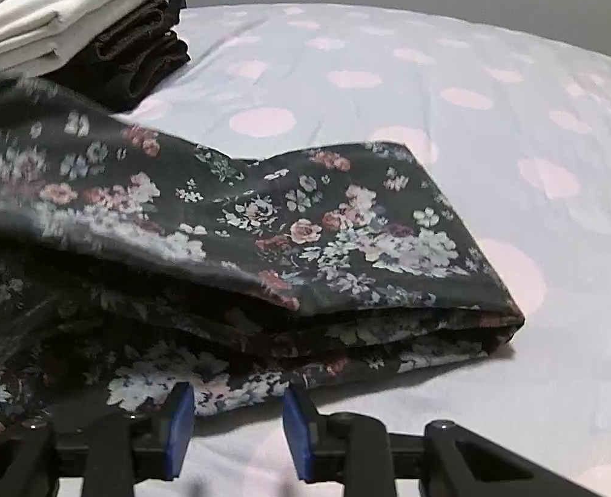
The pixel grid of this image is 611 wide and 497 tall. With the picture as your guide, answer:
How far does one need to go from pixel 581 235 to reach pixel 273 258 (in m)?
0.274

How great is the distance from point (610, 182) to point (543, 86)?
0.291 metres

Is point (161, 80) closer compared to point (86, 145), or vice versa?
point (86, 145)

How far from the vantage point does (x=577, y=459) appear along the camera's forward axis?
188 mm

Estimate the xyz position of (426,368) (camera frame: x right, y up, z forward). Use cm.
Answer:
(6.7, -6.3, 23.4)

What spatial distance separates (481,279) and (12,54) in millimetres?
533

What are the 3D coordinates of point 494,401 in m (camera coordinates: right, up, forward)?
(0.104, -0.079, 0.218)

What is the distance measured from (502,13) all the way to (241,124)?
166.3 centimetres

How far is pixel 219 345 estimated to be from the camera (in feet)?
0.725

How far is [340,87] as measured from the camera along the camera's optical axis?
0.545 meters

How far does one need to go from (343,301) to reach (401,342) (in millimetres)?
47

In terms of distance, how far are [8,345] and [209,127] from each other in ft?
1.025

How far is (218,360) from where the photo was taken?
21.6cm

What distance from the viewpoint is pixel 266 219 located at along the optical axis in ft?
0.878

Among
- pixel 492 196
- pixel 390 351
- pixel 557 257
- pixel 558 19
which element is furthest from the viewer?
pixel 558 19

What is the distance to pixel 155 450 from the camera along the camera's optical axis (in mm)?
81

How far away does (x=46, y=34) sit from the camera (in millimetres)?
393

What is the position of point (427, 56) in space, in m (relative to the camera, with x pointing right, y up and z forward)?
(0.209, 0.316, 0.683)

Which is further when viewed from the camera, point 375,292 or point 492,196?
point 492,196

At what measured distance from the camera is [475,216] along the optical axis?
345 mm

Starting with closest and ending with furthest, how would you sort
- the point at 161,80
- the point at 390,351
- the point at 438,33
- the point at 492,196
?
the point at 390,351
the point at 492,196
the point at 161,80
the point at 438,33

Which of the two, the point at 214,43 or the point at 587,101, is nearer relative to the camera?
the point at 587,101

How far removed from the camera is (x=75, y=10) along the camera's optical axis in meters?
0.395
